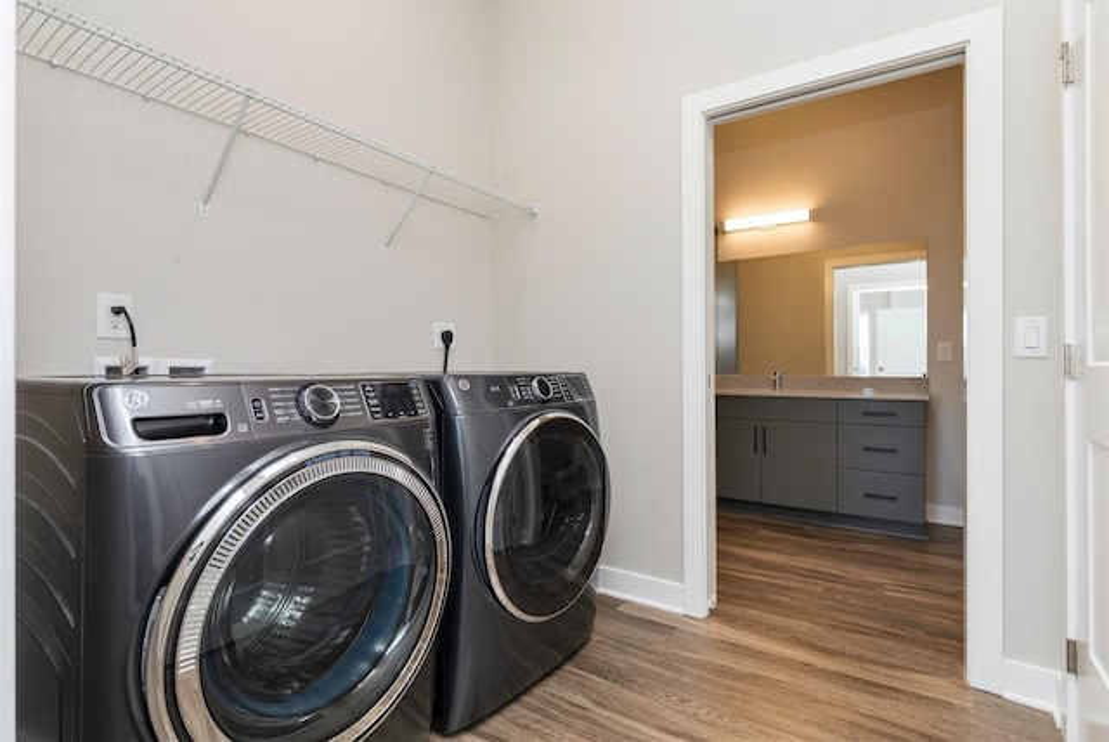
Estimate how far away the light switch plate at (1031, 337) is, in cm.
148.8
